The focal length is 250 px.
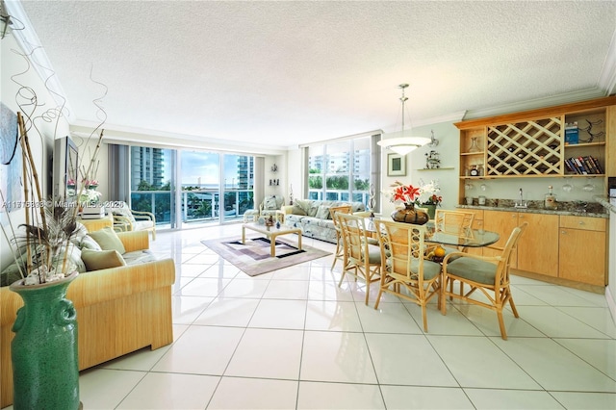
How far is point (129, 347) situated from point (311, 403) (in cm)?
135

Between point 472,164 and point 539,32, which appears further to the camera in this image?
point 472,164

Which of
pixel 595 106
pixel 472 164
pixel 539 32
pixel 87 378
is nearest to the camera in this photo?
pixel 87 378

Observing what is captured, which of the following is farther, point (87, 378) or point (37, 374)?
point (87, 378)

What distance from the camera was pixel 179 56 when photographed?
2.47 m

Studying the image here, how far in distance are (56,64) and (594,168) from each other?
6.43m

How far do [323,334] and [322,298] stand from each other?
676 mm

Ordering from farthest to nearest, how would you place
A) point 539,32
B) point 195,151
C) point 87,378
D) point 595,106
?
point 195,151, point 595,106, point 539,32, point 87,378

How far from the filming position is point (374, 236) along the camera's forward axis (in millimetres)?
2818

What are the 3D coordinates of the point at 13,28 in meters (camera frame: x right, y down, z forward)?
(-2.13, -1.28, 1.81)

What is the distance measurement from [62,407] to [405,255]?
2.43 meters

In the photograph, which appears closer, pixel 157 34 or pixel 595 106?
pixel 157 34

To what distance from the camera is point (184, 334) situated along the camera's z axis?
211 cm

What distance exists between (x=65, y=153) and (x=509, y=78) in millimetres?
5617

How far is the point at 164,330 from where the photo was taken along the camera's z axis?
6.37 feet

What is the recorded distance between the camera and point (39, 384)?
1.18 m

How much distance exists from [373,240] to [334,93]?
2051 mm

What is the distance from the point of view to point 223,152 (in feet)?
24.4

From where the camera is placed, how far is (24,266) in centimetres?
154

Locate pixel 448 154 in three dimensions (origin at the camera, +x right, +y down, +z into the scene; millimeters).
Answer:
(2520, -909, 4500)

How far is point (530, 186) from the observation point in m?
3.85

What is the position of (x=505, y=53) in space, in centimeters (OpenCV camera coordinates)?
(189, -145, 239)

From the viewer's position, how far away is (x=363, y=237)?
9.05ft
